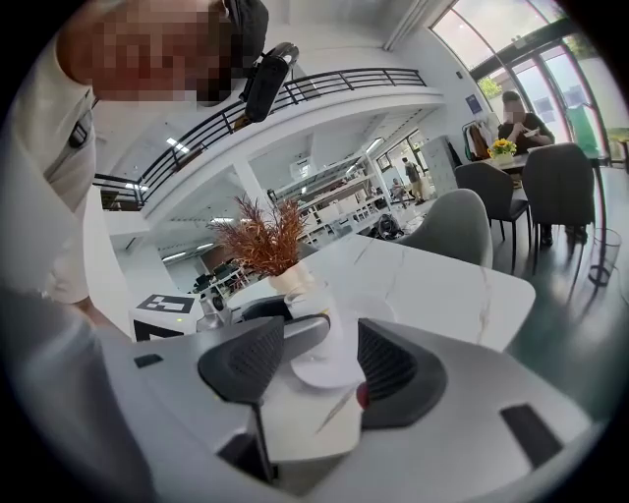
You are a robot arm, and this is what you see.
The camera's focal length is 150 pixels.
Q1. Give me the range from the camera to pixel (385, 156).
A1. Looks like 538.9 cm.

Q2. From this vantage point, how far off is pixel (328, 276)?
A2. It's roughly 38.9 cm from the lens.

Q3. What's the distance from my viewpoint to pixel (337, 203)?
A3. Estimated at 251.4 cm.

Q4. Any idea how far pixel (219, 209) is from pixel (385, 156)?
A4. Close to 670.7 cm.

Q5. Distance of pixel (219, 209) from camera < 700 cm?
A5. Yes.

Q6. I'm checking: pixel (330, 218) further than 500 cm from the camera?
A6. No.

